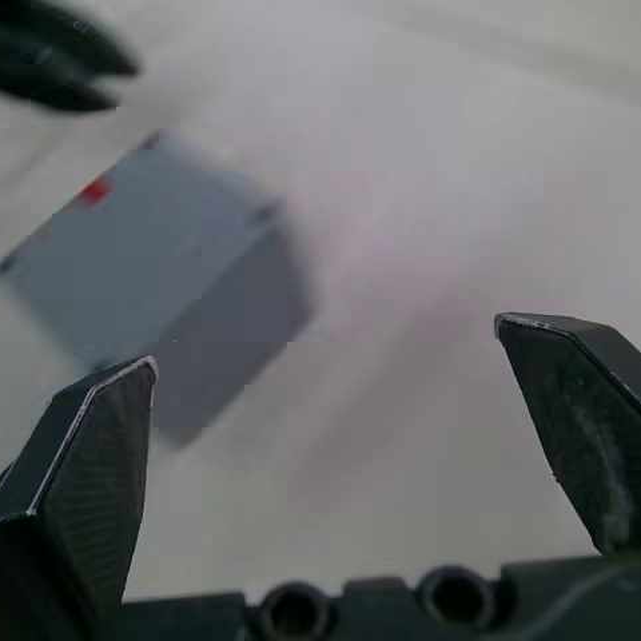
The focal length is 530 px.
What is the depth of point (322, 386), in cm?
18.8
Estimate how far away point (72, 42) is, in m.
0.239
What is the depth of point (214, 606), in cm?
6.0
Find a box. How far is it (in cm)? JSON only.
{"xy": [155, 267], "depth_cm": 15.7}
